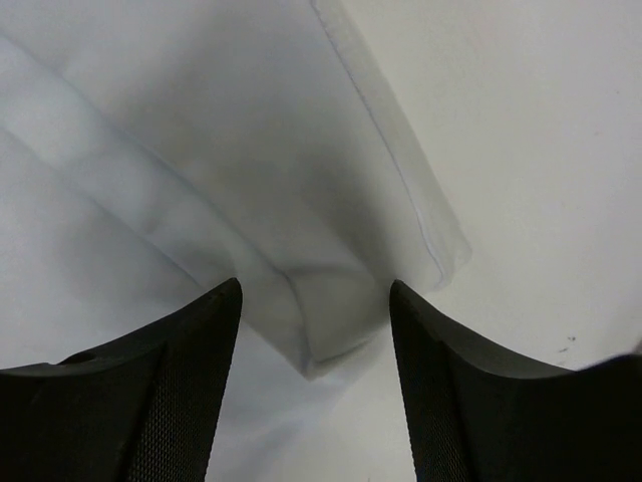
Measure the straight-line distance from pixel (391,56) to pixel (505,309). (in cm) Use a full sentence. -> The actual distance between pixel (391,56) and pixel (505,309) is close to 16.9 cm.
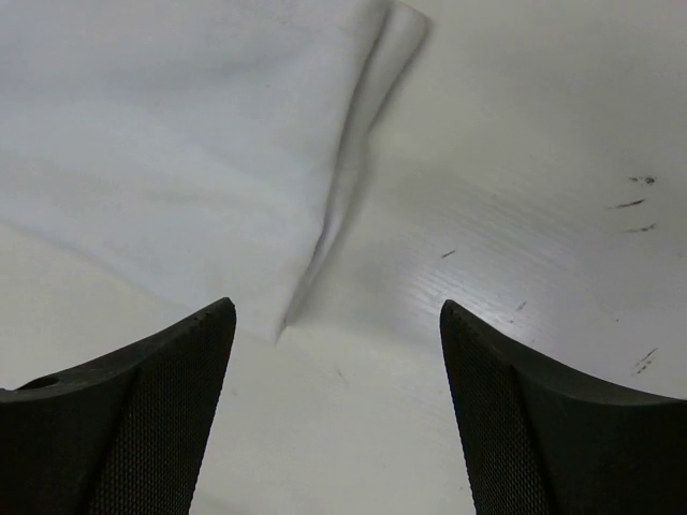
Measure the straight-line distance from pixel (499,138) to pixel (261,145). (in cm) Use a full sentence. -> The actual distance between pixel (499,138) and pixel (261,145) is close to 10.5 cm.
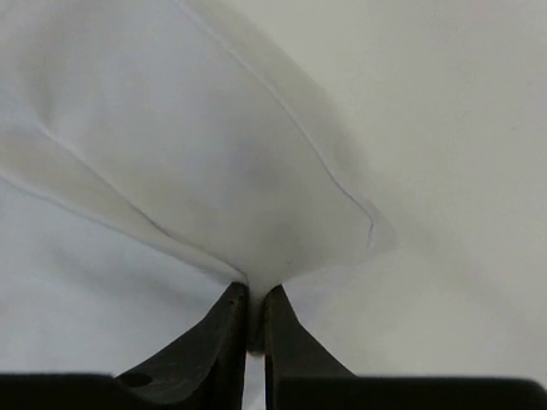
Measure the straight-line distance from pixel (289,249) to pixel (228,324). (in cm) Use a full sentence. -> The actual distance between pixel (289,249) and pixel (228,324) is close to 10.8 cm.
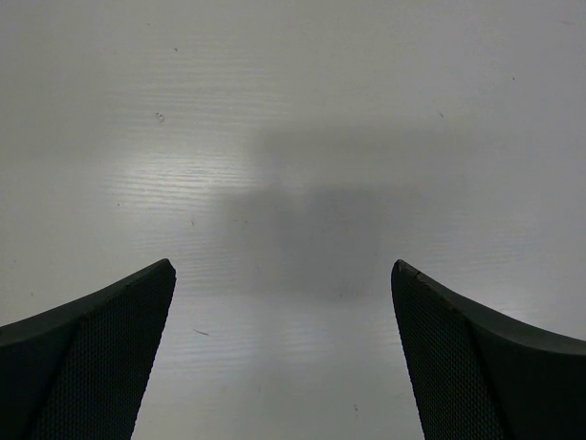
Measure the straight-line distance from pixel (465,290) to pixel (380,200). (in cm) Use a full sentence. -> The actual distance between pixel (465,290) and pixel (380,200) is close to 10.6 cm.
